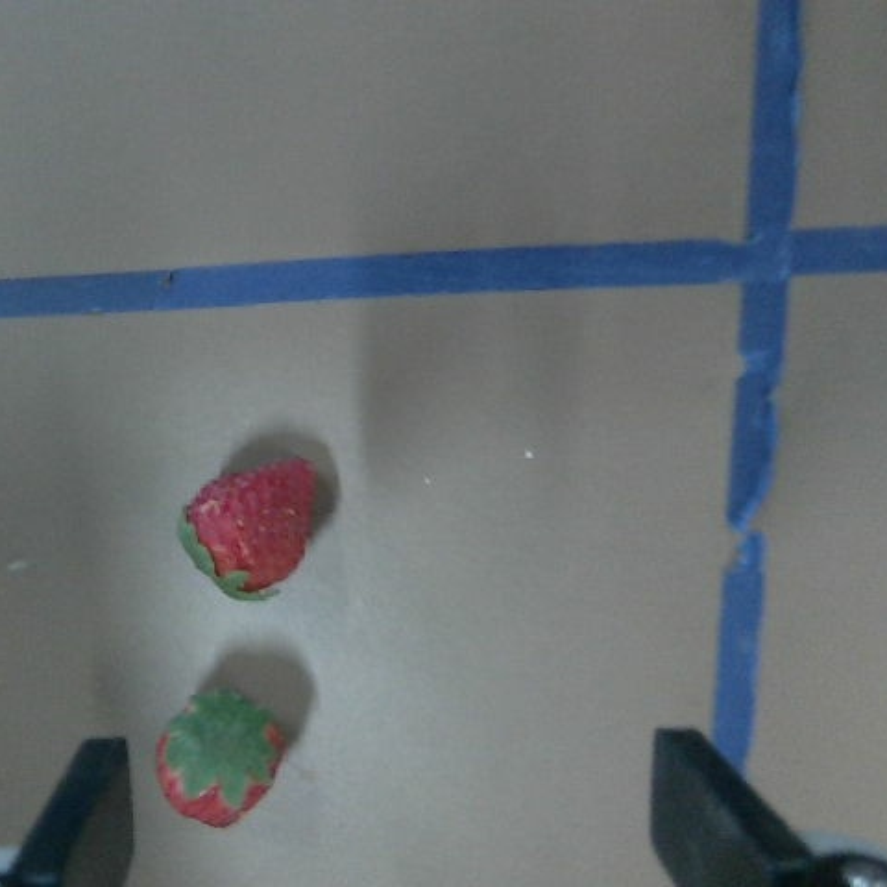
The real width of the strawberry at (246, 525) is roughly 4 centimetres.
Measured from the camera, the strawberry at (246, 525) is 19 centimetres away.
